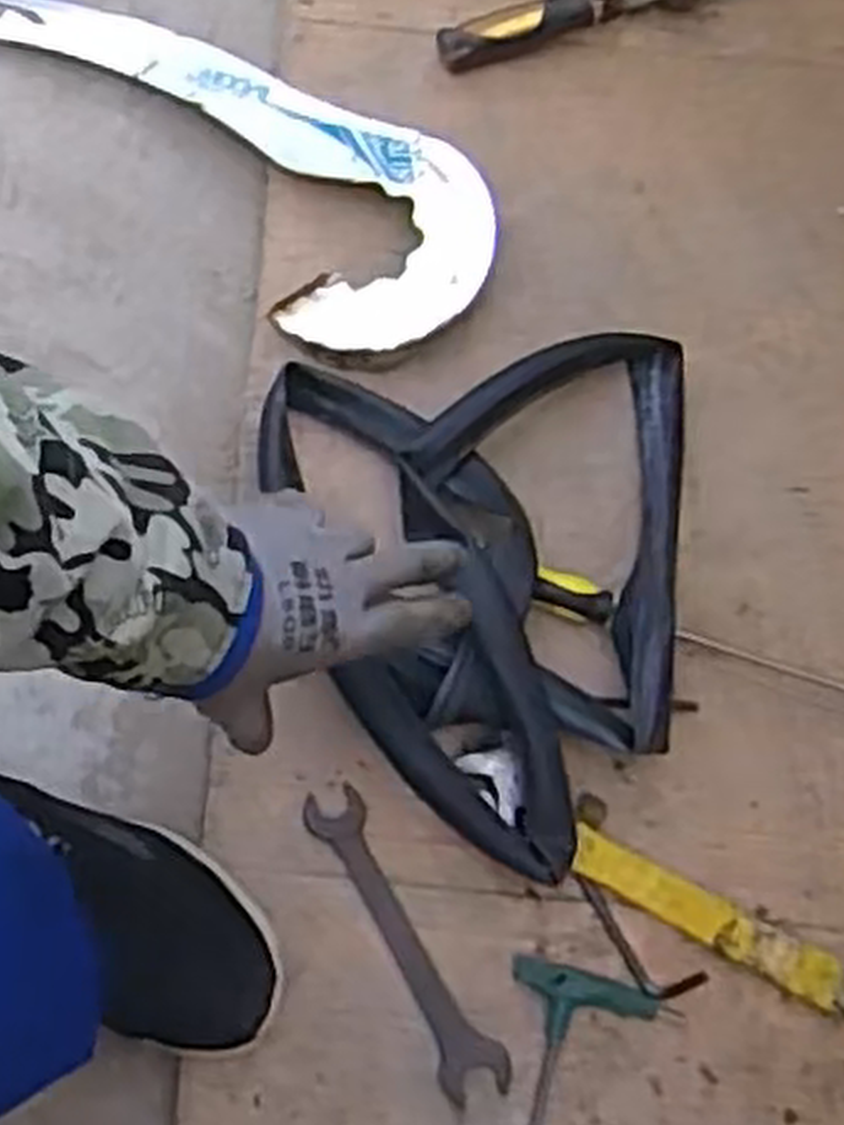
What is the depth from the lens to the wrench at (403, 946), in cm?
70.8
